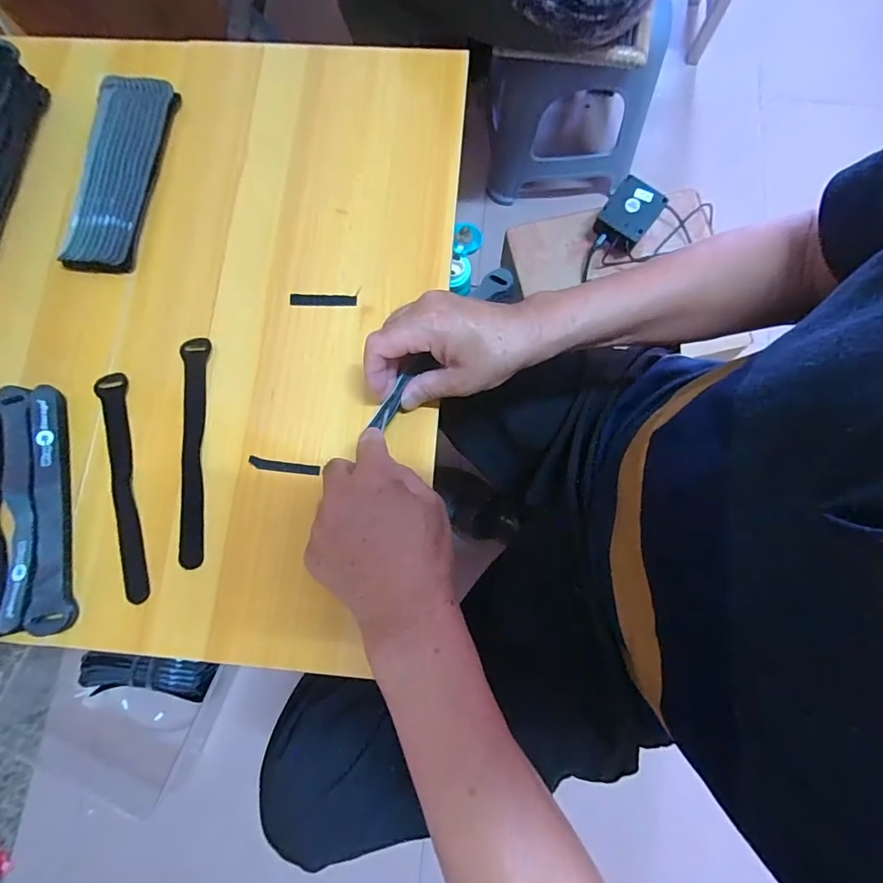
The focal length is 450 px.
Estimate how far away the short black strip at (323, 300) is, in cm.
40.9
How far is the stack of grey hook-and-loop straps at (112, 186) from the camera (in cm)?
42.7
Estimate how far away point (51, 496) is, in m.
0.36
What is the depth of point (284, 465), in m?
0.38
